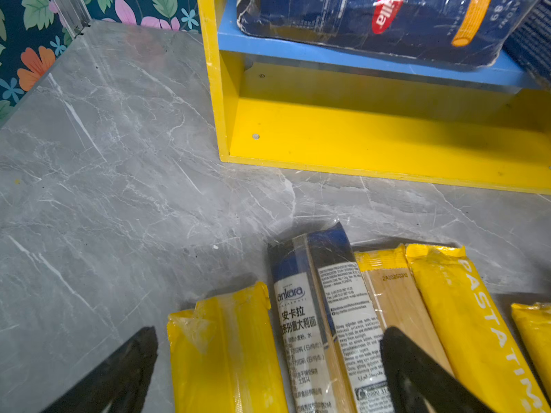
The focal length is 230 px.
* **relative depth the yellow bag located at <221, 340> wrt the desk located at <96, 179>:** -3.6 in.
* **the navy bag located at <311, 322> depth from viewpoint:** 7.4 in.
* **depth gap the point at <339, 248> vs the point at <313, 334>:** 1.2 in.
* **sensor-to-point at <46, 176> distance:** 10.4 in.
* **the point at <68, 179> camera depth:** 10.5 in.
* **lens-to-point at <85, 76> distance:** 14.0 in.
